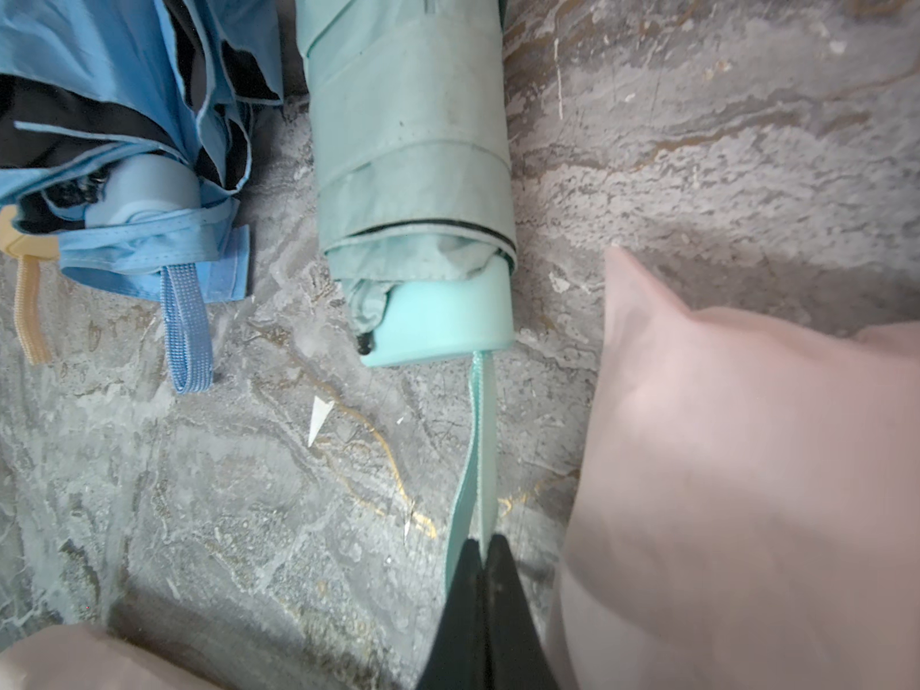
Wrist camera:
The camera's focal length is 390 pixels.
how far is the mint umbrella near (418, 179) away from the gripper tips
8.9 cm
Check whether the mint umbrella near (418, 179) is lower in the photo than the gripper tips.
no
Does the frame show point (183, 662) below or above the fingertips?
below
